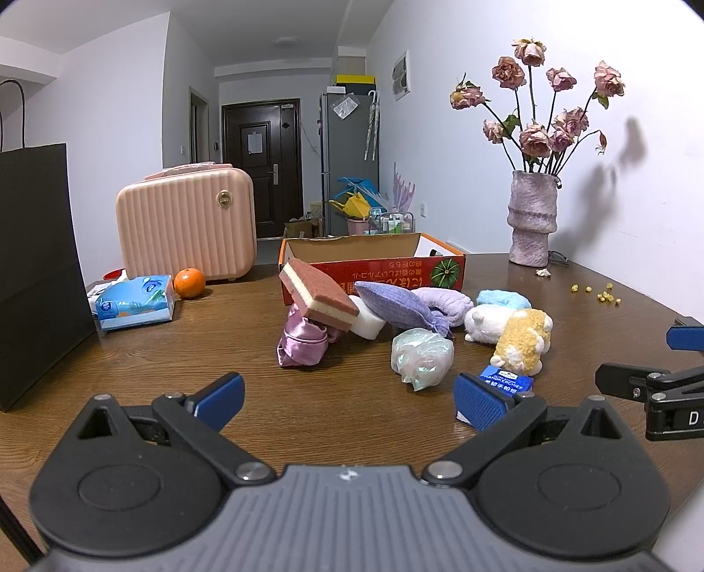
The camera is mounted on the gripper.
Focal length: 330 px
<question>Please estimate how far the white foam block at (368, 324) lies from the purple cloth at (394, 304).</question>
<answer>4.3 centimeters.</answer>
<question>need width of the purple cloth at (394, 304)</question>
<answer>4.8 centimeters.</answer>
<question>Need the farther of the red cardboard box and the purple cloth at (394, 304) from the camera.</question>
<answer>The red cardboard box.</answer>
<question>I want to know how far the pink case at (194, 217) is from the red cardboard box at (407, 261).</question>
<answer>42.2 centimeters.</answer>
